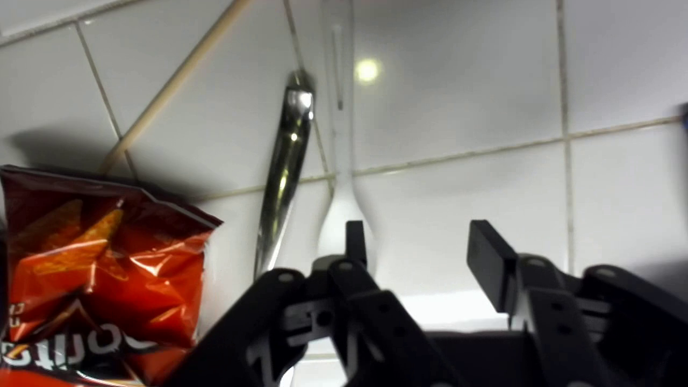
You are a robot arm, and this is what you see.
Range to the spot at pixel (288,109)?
19.3 cm.

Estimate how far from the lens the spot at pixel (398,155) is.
19.1 cm.

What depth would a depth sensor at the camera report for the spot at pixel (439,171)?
18.9 cm.

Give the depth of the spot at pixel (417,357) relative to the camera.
7.8 cm.

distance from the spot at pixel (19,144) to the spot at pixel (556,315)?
29.1 cm.

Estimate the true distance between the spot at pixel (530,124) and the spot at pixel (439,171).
4.4 cm.

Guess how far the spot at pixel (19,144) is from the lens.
23.7 cm.

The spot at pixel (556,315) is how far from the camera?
9.3 cm.

